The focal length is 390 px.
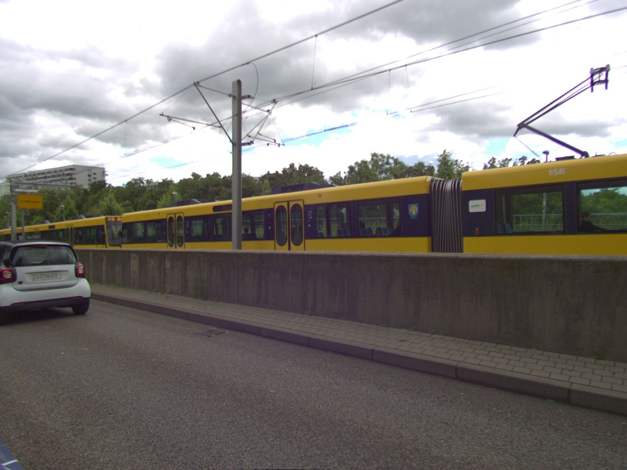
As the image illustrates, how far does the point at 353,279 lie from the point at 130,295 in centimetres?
624

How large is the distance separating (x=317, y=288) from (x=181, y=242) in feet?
44.3

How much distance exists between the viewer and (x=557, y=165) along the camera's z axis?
9522 millimetres

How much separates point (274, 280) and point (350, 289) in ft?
5.50

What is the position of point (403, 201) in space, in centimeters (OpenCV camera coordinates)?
(320, -115, 1430)

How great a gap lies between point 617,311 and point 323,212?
1223cm

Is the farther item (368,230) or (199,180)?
(199,180)

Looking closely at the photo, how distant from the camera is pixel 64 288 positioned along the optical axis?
6417 millimetres

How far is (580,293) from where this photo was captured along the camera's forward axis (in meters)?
4.42

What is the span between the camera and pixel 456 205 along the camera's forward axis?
1078 cm

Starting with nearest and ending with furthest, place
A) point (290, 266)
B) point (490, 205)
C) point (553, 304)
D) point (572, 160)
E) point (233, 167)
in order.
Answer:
point (553, 304)
point (290, 266)
point (572, 160)
point (490, 205)
point (233, 167)

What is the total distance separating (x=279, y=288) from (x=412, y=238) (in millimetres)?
5714

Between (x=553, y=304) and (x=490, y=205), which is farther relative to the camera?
(x=490, y=205)

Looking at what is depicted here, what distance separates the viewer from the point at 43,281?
243 inches

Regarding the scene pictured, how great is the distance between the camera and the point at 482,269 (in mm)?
5033

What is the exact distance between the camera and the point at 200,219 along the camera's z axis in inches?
684

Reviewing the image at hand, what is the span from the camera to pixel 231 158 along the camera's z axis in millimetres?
14499

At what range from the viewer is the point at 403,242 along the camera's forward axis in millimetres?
11700

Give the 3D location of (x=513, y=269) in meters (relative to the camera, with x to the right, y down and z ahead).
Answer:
(2.37, 0.40, 4.82)

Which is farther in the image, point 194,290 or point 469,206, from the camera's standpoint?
point 469,206

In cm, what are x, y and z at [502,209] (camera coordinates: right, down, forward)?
(486, -64, 1044)

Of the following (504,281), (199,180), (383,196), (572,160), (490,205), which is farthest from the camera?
(199,180)

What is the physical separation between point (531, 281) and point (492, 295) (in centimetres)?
46
